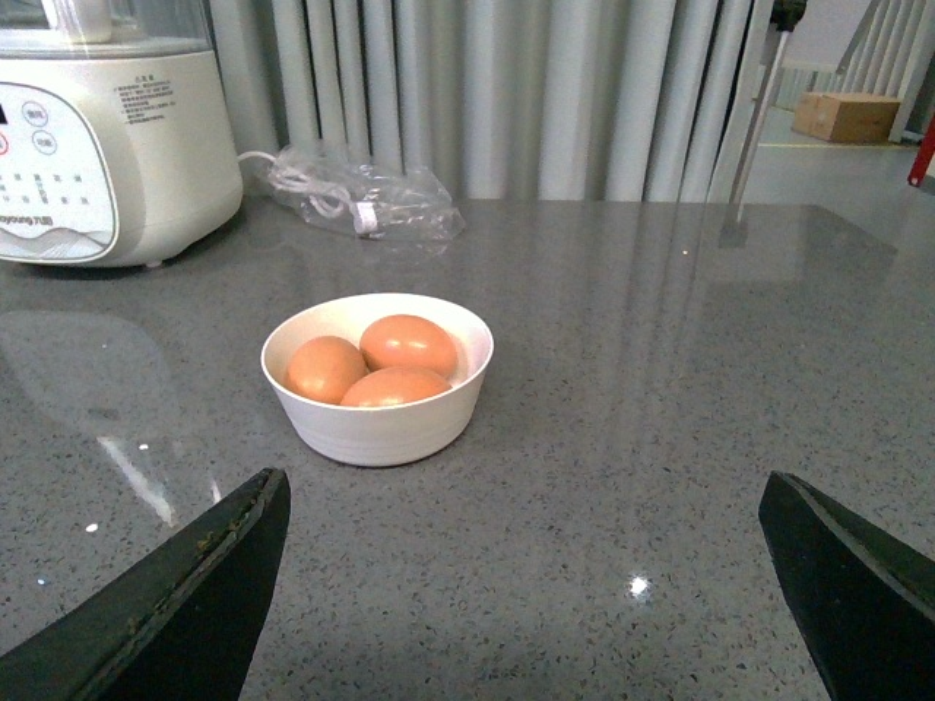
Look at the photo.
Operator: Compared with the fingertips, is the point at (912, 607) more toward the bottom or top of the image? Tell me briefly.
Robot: The point at (912, 607) is nearer the bottom of the image than the fingertips.
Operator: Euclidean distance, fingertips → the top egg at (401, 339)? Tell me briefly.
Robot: 23.4cm away.
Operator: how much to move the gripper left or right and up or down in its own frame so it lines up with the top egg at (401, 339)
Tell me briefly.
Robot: Move the gripper 4.7cm left and 8.6cm down.
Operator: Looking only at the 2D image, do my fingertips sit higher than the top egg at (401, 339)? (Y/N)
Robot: N.
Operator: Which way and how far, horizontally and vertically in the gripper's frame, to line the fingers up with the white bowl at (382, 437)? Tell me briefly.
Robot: Move 4.8cm left and 9.7cm down.
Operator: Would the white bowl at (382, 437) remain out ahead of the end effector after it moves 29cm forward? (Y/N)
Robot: N.
